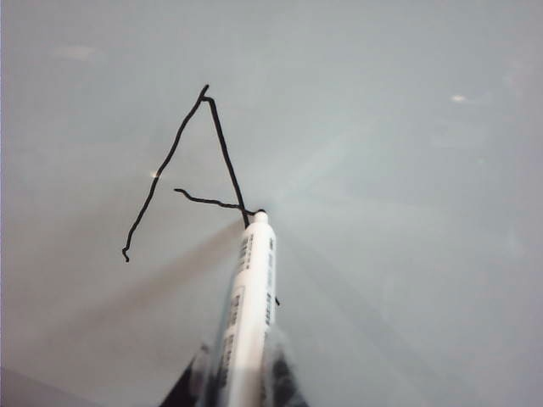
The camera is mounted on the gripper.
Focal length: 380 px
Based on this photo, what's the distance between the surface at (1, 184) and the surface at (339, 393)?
Around 23.3 cm
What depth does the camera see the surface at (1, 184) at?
Around 23.1 cm
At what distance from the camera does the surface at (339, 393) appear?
Around 22.1 cm
